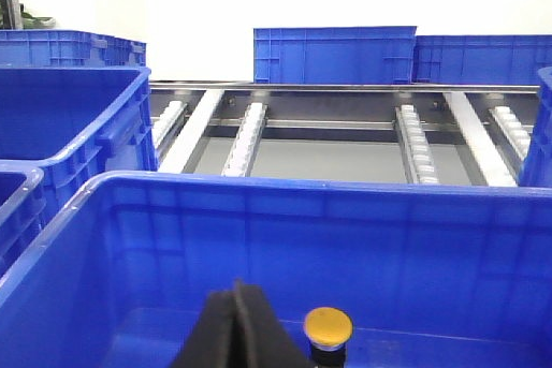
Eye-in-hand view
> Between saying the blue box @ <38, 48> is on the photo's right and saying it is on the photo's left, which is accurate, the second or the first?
The second.
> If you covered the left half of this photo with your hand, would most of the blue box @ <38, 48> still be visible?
No.
